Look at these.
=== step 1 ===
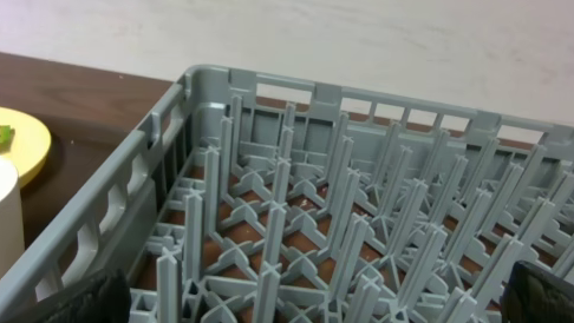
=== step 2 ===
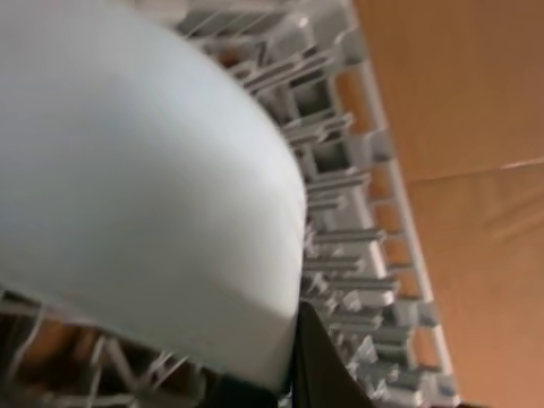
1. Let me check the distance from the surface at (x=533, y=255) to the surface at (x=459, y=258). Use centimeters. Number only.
9.1
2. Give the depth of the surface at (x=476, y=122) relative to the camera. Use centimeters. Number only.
46.2
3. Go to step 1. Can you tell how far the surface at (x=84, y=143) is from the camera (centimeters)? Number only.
43.0
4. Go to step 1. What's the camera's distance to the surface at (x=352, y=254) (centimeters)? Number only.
26.1
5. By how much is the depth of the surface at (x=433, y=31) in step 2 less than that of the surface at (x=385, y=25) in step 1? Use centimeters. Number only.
9.8
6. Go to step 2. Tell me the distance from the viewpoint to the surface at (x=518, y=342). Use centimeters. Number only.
53.2
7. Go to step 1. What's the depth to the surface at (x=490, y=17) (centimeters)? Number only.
53.4
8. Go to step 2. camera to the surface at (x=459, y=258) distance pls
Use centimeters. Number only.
53.6
